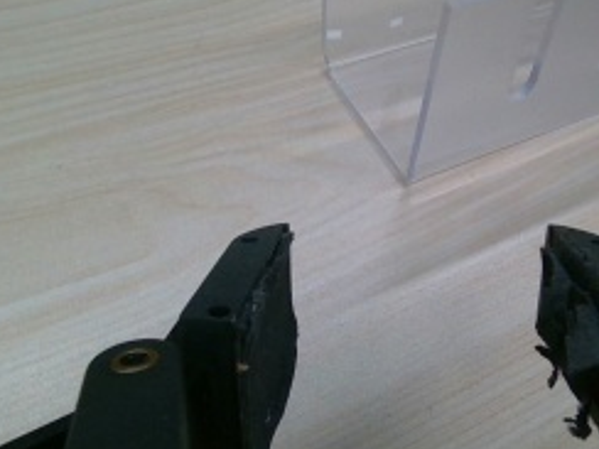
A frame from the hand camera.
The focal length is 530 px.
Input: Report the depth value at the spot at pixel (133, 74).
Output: Approximately 21.9 cm
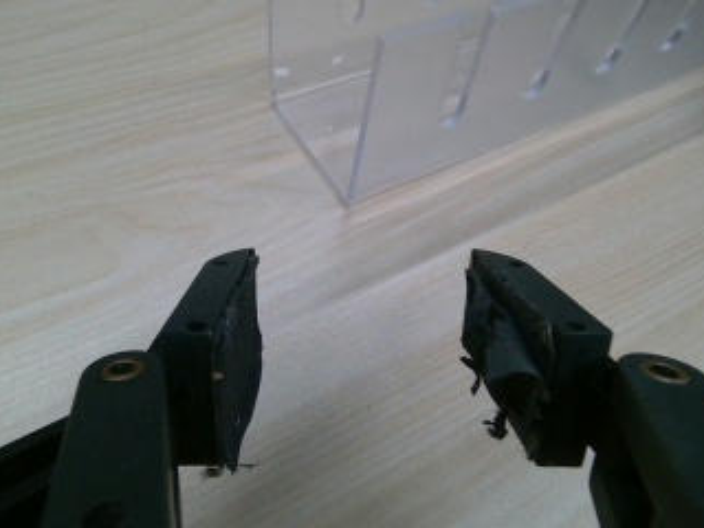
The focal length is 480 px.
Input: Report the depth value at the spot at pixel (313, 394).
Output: Approximately 14.5 cm
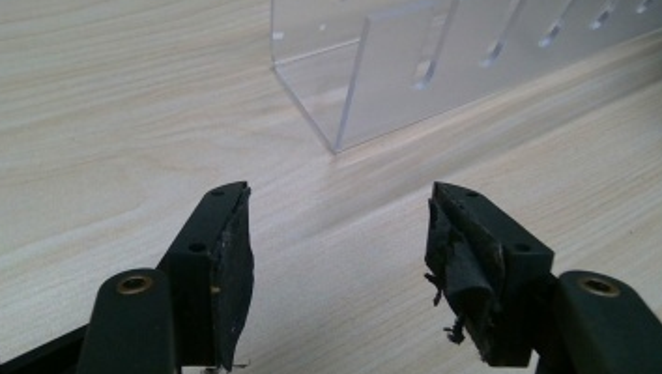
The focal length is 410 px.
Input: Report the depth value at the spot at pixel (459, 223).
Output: Approximately 9.3 cm
